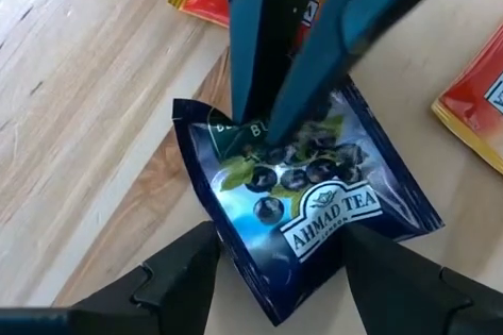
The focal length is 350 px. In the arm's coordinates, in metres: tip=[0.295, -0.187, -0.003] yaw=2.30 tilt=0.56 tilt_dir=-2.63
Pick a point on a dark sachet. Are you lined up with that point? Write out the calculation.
Dark sachet: at (280, 194)
Where the gripper would land: (285, 240)
Error right in the picture ≈ -0.002 m
Error up in the picture ≈ 0.015 m
Picture right, in the arm's axes = (cos(yaw), sin(yaw)) = (cos(2.30), sin(2.30)) = (-0.666, 0.746)
Picture up, in the arm's axes = (-sin(yaw), cos(yaw)) = (-0.746, -0.666)
Move = error right × picture right + error up × picture up = -0.002 × (-0.666, 0.746) + 0.015 × (-0.746, -0.666) = (-0.010, -0.011) m
Target = tip + move = (0.295, -0.187) + (-0.010, -0.011) = (0.285, -0.198) m
Distance to move = √((-0.010)² + (-0.011)²) = 0.015 m
Lined up (within 0.02 m)? 0.015 < 0.02, so yes
